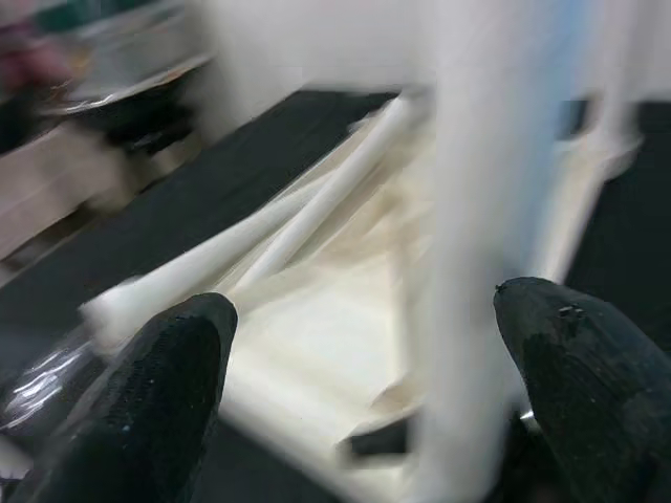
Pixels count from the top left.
In this image, the depth of point [265, 315] is roughly 45.7 cm.
Point [396, 201] has a depth from the camera of 52.6 cm.
The range from the camera to point [41, 433] is 41.6 cm.
